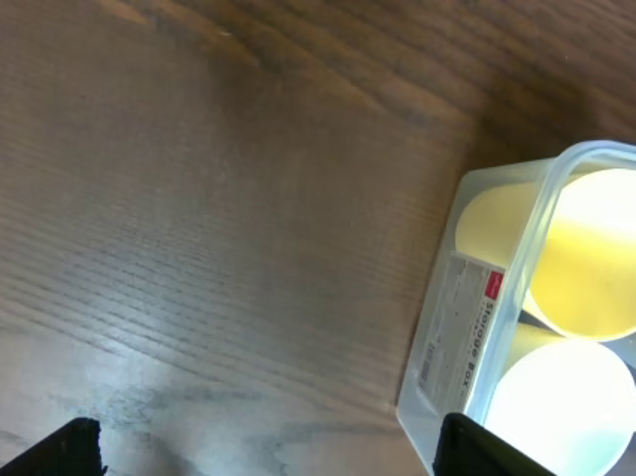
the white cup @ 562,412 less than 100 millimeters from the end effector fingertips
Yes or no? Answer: no
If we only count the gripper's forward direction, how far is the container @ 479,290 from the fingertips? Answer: 12.9 centimeters
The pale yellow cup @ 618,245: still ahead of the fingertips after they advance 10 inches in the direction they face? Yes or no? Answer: no
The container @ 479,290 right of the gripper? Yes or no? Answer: yes
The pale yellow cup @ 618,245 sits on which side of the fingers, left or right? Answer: right
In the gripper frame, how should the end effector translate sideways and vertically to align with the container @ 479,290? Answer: 10.4 centimeters to the right and 3.6 centimeters down
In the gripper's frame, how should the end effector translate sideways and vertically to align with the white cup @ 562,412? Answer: 14.0 centimeters to the right and 8.4 centimeters down
